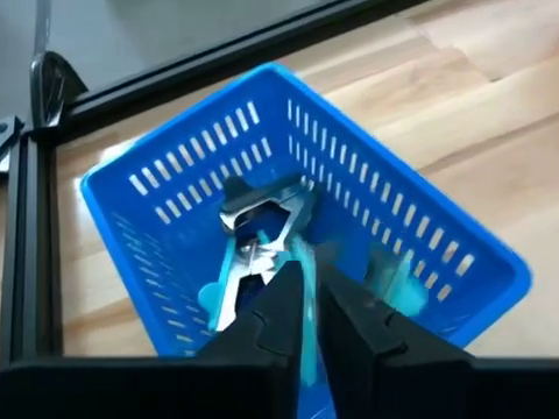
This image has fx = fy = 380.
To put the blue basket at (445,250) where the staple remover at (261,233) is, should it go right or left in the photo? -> left
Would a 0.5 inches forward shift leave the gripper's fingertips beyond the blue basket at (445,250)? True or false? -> false
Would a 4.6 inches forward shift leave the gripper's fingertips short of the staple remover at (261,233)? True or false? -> false
